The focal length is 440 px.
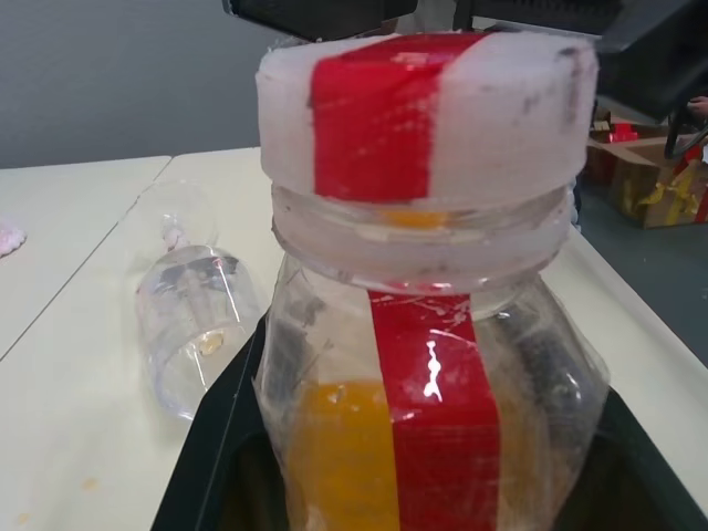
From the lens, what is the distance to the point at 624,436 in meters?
0.06

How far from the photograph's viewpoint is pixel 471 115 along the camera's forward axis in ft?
0.19

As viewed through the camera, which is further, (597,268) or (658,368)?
(597,268)

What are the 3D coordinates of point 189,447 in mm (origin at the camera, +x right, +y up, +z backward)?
(-23, -26, -61)

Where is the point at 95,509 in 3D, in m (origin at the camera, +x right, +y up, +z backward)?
(-0.115, -0.108, -0.190)

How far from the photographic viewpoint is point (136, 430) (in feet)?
0.73

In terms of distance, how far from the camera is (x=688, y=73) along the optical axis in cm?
7.7

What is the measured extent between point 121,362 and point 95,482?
3.10 inches

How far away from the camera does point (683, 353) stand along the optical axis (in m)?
0.25

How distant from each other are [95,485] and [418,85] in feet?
0.76

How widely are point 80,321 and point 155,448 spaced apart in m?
0.14

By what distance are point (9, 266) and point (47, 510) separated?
272mm

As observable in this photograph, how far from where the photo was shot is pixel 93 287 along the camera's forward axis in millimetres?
338

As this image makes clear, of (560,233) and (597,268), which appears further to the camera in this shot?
(597,268)

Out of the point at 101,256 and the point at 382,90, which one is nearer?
the point at 382,90

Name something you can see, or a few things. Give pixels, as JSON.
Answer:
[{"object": "glass", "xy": [194, 320]}]

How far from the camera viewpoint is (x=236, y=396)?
67 mm

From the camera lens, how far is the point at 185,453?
2.38 inches
